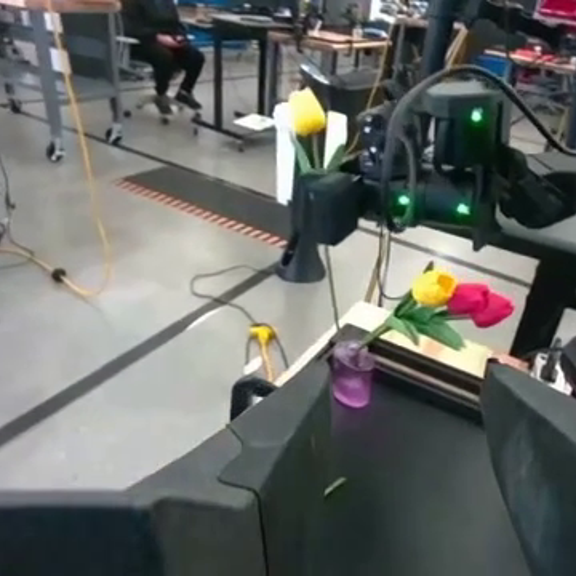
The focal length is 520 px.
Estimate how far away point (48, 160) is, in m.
3.55
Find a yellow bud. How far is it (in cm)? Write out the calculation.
Position in the image: (431, 288)
Edges: (422, 306), (443, 271)
Span in the image = √((443 - 422)² + (306 - 271)²) = 41 px
True span ≈ 3.8 cm
Depth = focal length × true span / span in the image = 520 × 3.8 / 41 = 48.2 cm
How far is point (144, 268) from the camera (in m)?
2.57
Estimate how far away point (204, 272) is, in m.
2.59
